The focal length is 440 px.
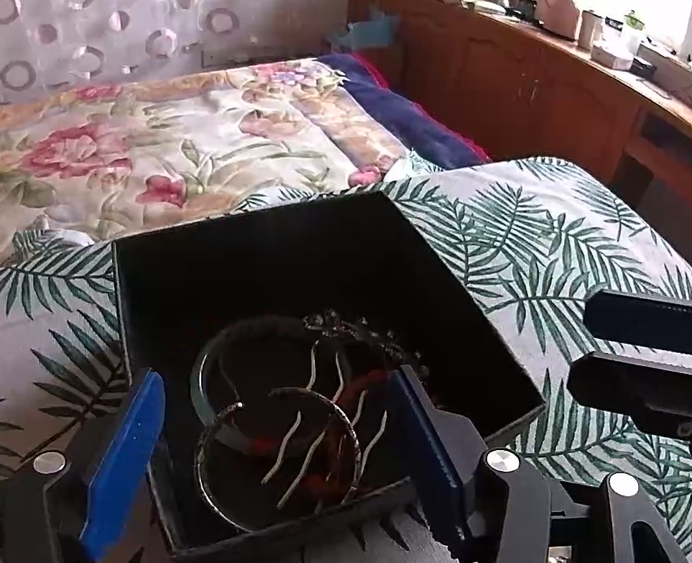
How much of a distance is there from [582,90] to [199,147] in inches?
43.76

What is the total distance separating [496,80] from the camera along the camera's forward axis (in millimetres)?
1381

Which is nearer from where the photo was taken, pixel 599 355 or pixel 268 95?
pixel 599 355

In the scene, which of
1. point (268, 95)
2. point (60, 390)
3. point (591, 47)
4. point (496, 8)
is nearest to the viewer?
point (60, 390)

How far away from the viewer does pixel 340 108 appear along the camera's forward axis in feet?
3.534

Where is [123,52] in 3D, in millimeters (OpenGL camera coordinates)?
(-920, 982, -1525)

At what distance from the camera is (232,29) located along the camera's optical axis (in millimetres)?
1701

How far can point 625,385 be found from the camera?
103 millimetres

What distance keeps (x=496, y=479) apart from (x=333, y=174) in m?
0.795

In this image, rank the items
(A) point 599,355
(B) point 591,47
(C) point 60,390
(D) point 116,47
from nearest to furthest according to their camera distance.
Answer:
(A) point 599,355, (C) point 60,390, (B) point 591,47, (D) point 116,47

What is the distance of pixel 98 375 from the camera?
0.583 feet

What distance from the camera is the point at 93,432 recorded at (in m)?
0.079

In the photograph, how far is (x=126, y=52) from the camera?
60.20 inches

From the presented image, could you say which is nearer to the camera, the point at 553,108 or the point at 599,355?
the point at 599,355

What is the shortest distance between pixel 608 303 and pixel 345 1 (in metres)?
2.209

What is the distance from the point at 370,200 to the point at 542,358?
12.7cm

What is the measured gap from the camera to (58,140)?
0.837 m

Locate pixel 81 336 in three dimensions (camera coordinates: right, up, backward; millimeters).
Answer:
(-130, -29, -190)

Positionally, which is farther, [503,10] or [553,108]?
[503,10]

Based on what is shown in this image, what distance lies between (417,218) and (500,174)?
117mm

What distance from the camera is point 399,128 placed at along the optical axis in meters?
1.034

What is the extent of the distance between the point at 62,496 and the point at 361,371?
0.140 m

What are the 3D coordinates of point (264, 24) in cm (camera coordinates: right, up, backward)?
(-33.4, 117.0, -174.3)
